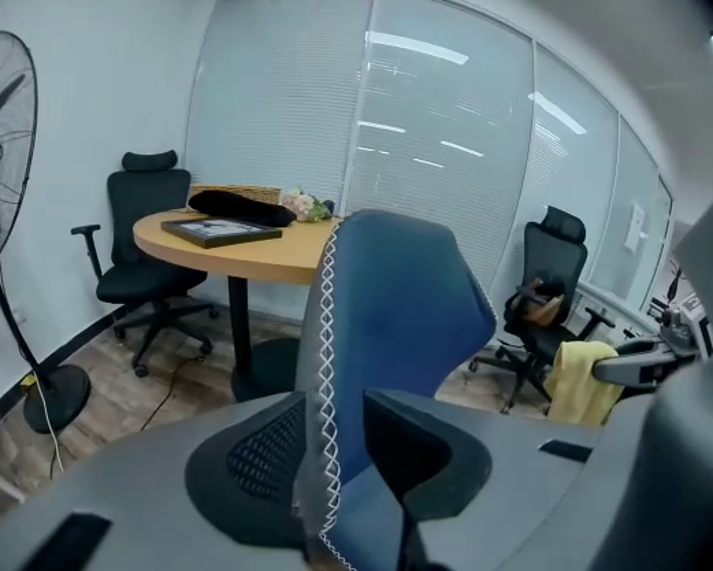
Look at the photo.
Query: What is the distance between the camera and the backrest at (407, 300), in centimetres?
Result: roughly 21.6 centimetres
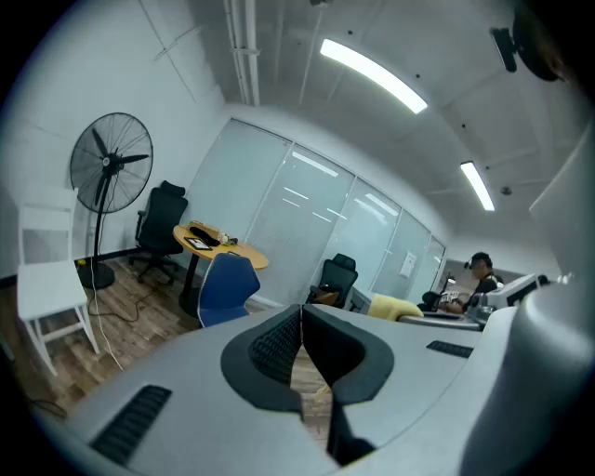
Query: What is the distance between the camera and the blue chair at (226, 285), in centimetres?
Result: roughly 83.2 centimetres
